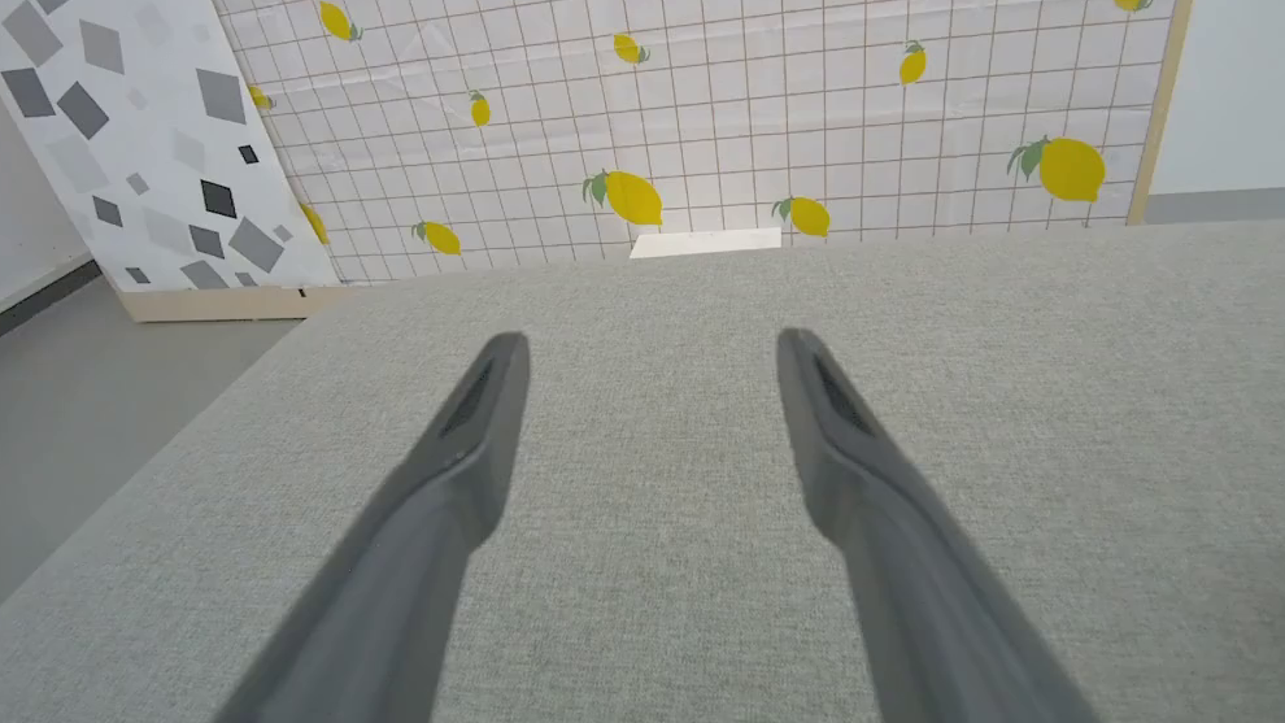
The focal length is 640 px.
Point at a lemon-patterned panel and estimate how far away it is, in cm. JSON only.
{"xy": [711, 57], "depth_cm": 85.7}
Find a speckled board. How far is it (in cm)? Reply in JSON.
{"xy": [103, 82], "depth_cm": 105.5}
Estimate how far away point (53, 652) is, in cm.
24.8
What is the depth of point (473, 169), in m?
1.016
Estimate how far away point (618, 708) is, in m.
0.193
